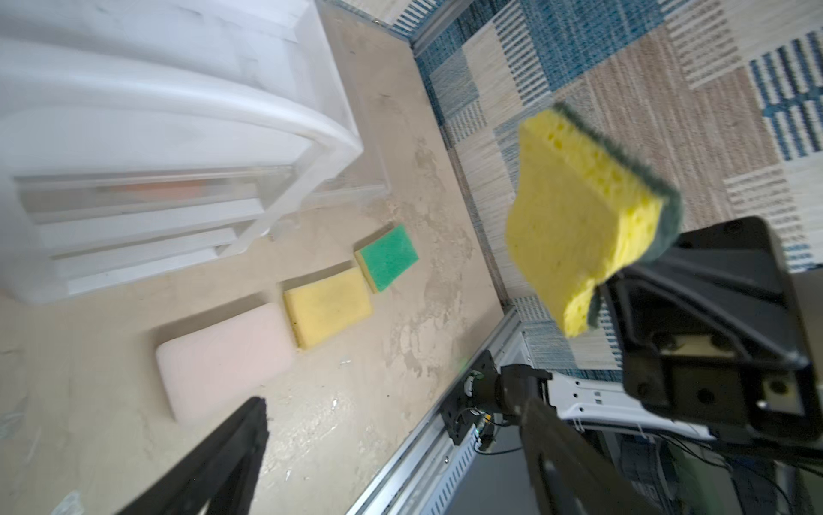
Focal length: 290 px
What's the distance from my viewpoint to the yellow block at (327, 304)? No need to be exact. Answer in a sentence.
The distance from the camera to the yellow block at (327, 304) is 38 cm.
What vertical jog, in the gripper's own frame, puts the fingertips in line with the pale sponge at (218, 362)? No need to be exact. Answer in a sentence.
In the gripper's frame, the vertical correction needed to align with the pale sponge at (218, 362) is 13 cm down.
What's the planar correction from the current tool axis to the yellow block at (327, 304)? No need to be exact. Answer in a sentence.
To center the yellow block at (327, 304) on the tool axis, the gripper moves 9 cm left and 14 cm down.
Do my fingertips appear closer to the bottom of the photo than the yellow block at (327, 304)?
Yes.
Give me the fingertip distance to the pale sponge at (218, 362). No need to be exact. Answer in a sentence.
The distance separating the pale sponge at (218, 362) from the fingertips is 26 cm.
